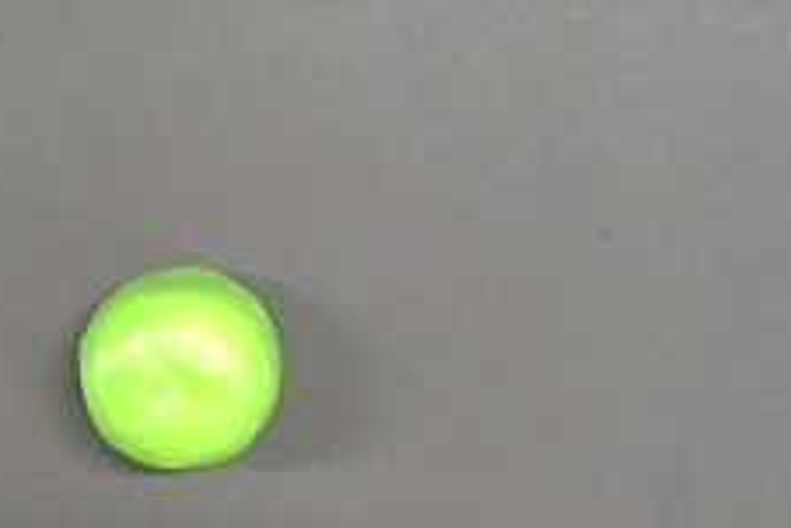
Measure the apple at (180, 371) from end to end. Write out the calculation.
Physical size: about 7.6 cm
Edges: (180, 267), (180, 470)
Apparent size = 470 - 267 = 203 px
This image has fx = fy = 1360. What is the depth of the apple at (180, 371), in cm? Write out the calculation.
Distance = focal length * physical size / apparent size = 1360 * 7.6 / 203 = 50.9 cm
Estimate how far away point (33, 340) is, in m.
0.562
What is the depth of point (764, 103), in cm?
54.3
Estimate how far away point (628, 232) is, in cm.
55.3
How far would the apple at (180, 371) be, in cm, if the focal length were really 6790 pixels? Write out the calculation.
Distance = focal length * physical size / apparent size = 6790 * 7.6 / 203 = 254.2 cm
